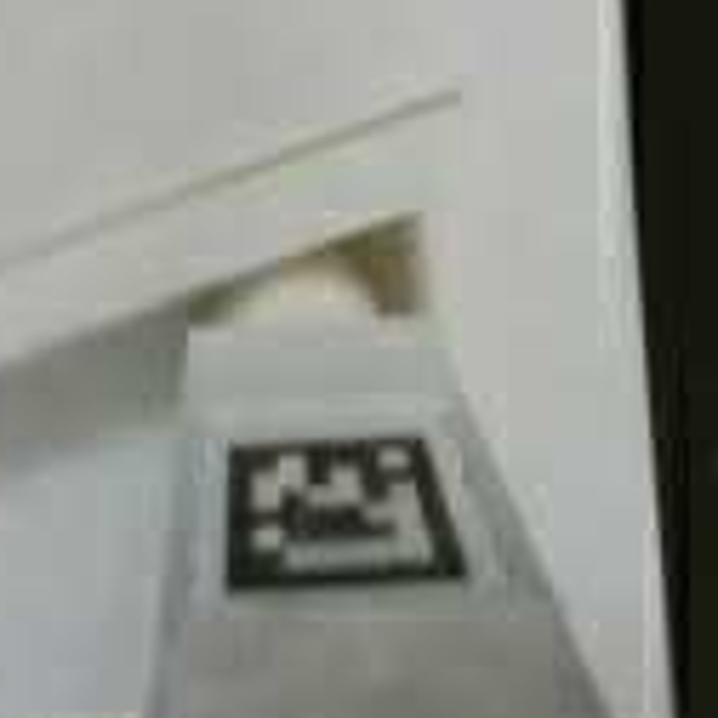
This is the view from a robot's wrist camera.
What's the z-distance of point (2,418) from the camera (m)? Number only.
0.143

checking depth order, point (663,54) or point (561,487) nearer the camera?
point (561,487)

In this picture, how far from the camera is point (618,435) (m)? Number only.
0.125

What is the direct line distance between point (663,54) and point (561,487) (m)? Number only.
0.049

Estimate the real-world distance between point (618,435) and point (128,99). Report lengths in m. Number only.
0.070

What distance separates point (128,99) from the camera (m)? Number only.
0.113

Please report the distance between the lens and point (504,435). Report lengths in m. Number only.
0.123

